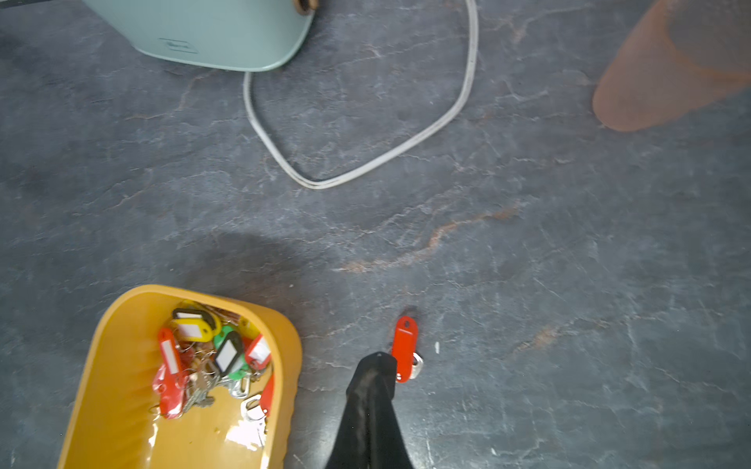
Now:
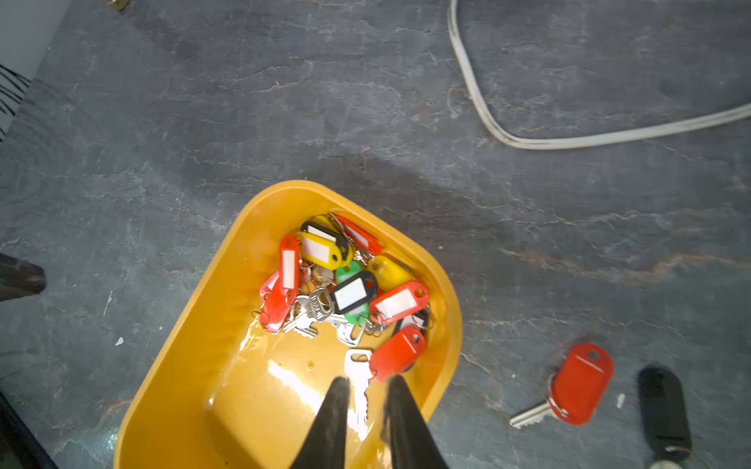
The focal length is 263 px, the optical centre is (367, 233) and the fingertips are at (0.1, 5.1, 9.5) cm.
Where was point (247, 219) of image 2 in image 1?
[104, 333]
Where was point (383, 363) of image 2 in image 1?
[267, 400]
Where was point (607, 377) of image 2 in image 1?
[415, 337]
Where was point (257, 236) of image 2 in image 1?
[126, 342]
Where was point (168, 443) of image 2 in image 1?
out of view
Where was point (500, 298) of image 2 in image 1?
[342, 307]
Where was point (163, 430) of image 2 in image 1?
out of view
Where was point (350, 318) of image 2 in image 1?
[234, 375]
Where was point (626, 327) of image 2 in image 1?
[426, 293]
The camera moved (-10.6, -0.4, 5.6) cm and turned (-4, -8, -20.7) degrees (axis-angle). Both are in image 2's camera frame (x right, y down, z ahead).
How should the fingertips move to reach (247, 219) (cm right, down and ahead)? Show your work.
Match in image 1: (104, 333)
Lens distortion: small
With the camera's turn undone = (104, 333) rotated by (4, 8, 20.7) degrees = (158, 223)
Disparity in x = 158 - 247 = -89 px
Pixels from centre = 158 - 367 = -209 px
Depth = (focal length · move right - pixels from centre · move ahead) / disparity = (263 · (-10.6) - (-209) · 5.6) / (-89) = (-2787.8 - (-1170.4)) / (-89) = -1617.4 / (-89) = 18.2 cm
Right of the camera = (x - centre x) · depth / focal length = (247 - 367) · 18.2 / 263 = -8.3 cm
Down from the camera = (y - centre y) · depth / focal length = (219 - 233) · 18.2 / 263 = -1.0 cm
Offset = (right, down, depth) - fingertips = (-8.3, -1.0, 18.2) - (0.1, 5.1, 9.5) = (-8.4, -6.1, 8.7) cm
Between the fingers? no
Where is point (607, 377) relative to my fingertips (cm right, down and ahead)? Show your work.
Match in image 1: (415, 337)
Lens distortion: small
With the camera's turn undone = (415, 337) rotated by (4, 8, 20.7) degrees = (414, 336)
Disparity in x = 414 - 607 = -193 px
Pixels from centre = 414 - 367 = 47 px
Depth = (focal length · move right - pixels from centre · move ahead) / disparity = (263 · (-10.6) - 47 · 5.6) / (-193) = (-2787.8 - 263.2) / (-193) = -3051 / (-193) = 15.8 cm
Right of the camera ≈ 14.4 cm
Down from the camera ≈ 8.1 cm
Offset = (right, down, depth) - fingertips = (14.4, 8.1, 15.8) - (0.1, 5.1, 9.5) = (14.3, 3.0, 6.3) cm
Between the fingers? no
